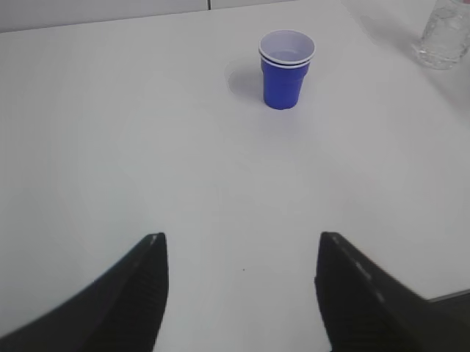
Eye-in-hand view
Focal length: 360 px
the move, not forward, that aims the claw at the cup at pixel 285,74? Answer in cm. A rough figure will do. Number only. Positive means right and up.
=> 6, 2
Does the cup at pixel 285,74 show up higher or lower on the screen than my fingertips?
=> higher
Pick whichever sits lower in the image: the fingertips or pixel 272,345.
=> pixel 272,345
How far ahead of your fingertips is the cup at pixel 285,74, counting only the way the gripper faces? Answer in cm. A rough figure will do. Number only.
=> 35
